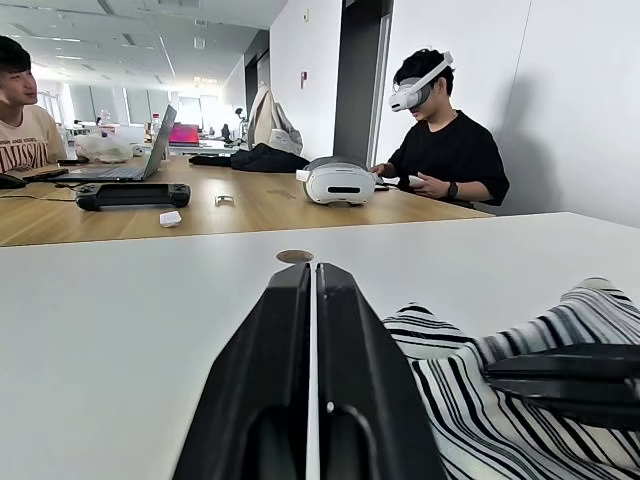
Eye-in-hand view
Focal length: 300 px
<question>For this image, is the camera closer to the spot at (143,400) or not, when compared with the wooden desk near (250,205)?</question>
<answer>yes</answer>
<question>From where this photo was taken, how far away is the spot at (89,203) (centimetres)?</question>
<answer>55.2 cm</answer>
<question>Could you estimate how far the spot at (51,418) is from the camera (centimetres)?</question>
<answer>16.6 cm</answer>
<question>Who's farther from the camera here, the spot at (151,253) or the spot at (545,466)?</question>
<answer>the spot at (151,253)</answer>
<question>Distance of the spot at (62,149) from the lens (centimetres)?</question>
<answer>117.3 cm</answer>
